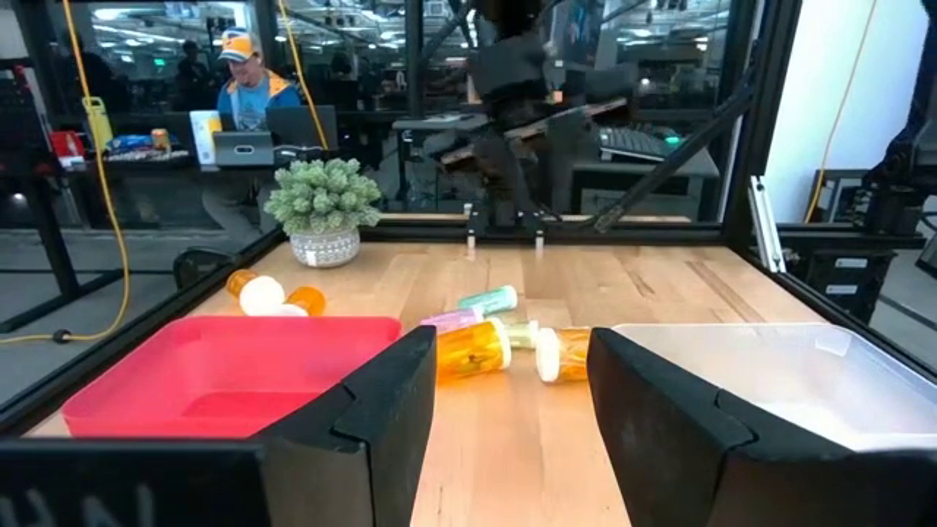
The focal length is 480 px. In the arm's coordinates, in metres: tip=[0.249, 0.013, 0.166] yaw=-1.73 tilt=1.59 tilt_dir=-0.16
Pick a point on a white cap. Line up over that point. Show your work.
White cap: pixel (548, 341)
Spot straight below the gripper: below the picture
Error right in the picture ≈ 0.055 m
Error up in the picture ≈ 0.266 m
Picture right, in the arm's axes = (cos(yaw), sin(yaw)) = (cos(-1.73), sin(-1.73)) = (-0.159, -0.987)
Picture up, in the arm's axes = (-sin(yaw), cos(yaw)) = (0.987, -0.159)
Move = error right × picture right + error up × picture up = 0.055 × (-0.159, -0.987) + 0.266 × (0.987, -0.159) = (0.254, -0.097) m
Goal = tip + move = (0.249, 0.013) + (0.254, -0.097) = (0.503, -0.084) m
Length of the move = √(0.254² + (-0.097)²) = 0.272 m
Lined up to begin with (within 0.02 m)? 0.272 ≥ 0.02, so no
